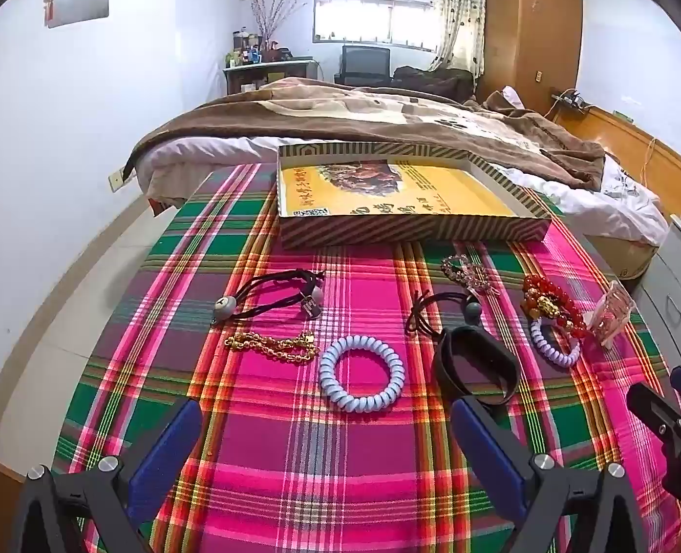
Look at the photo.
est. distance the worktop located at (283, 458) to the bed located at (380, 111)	1203 mm
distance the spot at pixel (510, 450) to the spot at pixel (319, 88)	1456 mm
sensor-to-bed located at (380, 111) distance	1055 mm
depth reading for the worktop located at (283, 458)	139 mm
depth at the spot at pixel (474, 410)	87 mm
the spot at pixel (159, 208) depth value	843 mm
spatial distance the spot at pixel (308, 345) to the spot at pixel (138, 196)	1664 mm
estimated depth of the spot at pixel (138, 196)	1346 mm
